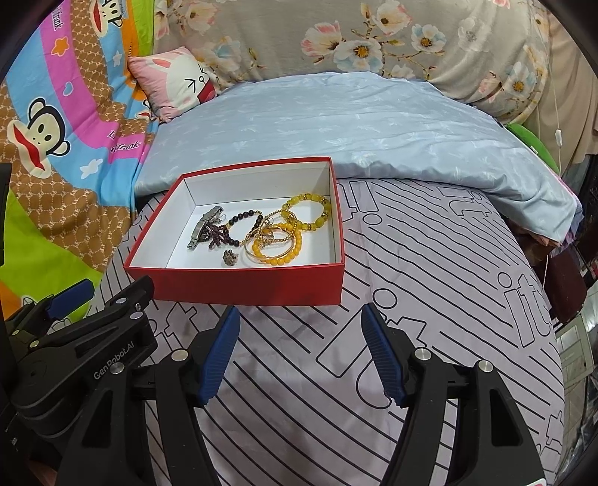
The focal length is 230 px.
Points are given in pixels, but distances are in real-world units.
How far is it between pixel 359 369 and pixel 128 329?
0.179 m

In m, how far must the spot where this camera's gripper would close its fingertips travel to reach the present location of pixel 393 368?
0.066

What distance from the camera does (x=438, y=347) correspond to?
0.181m

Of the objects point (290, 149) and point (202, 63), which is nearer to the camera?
point (290, 149)

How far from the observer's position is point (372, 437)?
140 millimetres

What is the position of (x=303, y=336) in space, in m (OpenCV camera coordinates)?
(0.003, 0.079, 0.206)

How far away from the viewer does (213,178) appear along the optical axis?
0.319 meters

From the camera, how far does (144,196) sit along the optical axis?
39.5 centimetres

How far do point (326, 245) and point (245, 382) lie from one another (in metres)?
0.176

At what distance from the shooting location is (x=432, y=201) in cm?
31.2

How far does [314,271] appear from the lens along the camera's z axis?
180 mm

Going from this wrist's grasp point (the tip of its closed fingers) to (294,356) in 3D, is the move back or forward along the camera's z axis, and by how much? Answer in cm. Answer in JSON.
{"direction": "forward", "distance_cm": 6.6}

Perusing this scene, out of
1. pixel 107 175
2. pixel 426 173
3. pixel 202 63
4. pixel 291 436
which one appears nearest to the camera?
pixel 291 436

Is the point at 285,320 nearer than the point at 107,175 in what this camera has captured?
Yes

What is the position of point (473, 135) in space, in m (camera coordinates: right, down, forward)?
(0.481, -0.321, 0.448)

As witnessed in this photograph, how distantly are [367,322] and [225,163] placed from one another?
0.362 meters

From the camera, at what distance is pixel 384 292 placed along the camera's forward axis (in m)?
0.227

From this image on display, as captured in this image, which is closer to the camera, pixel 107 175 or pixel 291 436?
pixel 291 436

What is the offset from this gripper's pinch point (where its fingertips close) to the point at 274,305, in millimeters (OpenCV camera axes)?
(-27, 18, 100)

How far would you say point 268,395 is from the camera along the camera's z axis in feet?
0.570

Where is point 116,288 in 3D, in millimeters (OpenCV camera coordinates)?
(-265, 53, 254)

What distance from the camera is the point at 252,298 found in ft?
0.718

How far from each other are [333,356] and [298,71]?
3.636 ft

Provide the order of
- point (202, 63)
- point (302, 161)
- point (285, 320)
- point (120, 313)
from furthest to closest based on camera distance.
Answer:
point (202, 63) > point (302, 161) > point (285, 320) > point (120, 313)

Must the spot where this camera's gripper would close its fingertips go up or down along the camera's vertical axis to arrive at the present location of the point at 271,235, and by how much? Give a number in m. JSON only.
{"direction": "up", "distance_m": 0.057}

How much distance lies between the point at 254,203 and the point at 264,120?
11.51 inches

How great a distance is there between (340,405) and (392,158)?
0.356 metres
